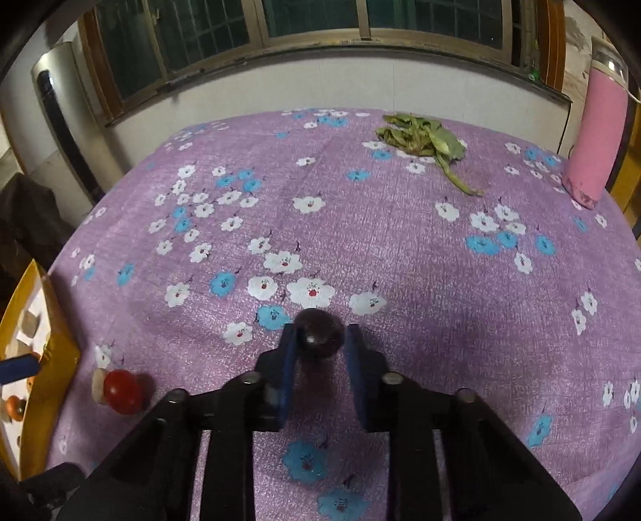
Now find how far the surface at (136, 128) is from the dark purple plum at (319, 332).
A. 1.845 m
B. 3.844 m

A

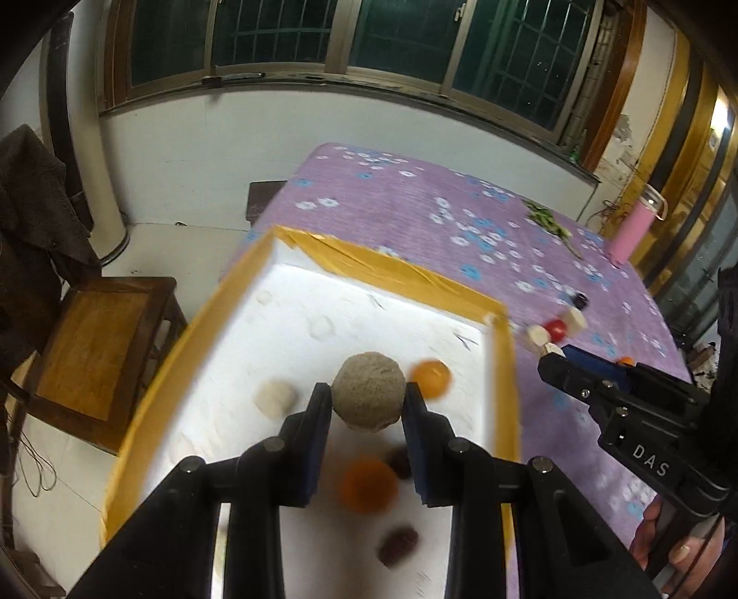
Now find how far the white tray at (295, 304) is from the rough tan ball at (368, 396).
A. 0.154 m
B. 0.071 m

A

